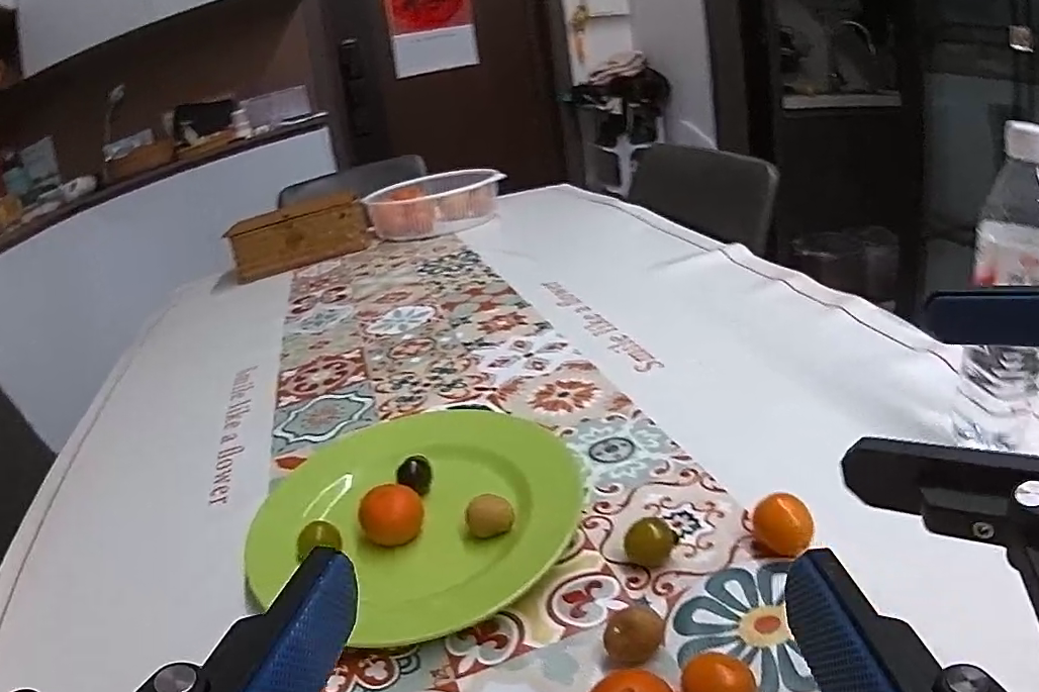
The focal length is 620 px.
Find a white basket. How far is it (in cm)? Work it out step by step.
Location: (452, 200)
Edges: (369, 218), (496, 192)
Size in pixels = √((496 − 369)² + (218 − 192)²) = 130 px
Actual size ≈ 23.7 cm
Distance = focal length × actual size ÷ size in pixels = 620 × 23.7 ÷ 130 = 113.0 cm
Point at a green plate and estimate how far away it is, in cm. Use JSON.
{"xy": [429, 587], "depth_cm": 33.2}
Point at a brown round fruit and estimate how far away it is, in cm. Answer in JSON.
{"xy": [631, 637], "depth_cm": 26.8}
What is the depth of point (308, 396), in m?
0.573
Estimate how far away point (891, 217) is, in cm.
242.8
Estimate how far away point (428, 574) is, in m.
0.340
